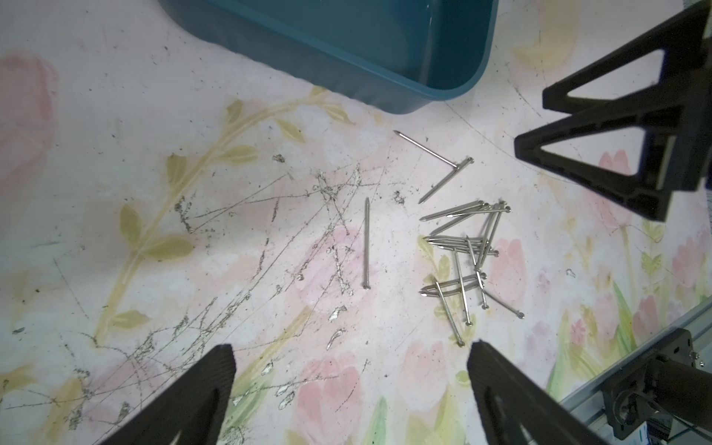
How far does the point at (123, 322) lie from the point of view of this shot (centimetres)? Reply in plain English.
Measured from the camera, the point at (123, 322) is 16.6 cm away.
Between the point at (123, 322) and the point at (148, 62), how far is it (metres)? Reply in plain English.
The 3D distance between the point at (148, 62) and the point at (123, 322) comes to 0.166 m.
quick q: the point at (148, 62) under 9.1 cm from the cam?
no
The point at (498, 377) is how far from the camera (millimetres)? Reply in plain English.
Seen from the camera, the point at (498, 377) lies at a depth of 80 mm.
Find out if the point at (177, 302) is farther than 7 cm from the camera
yes
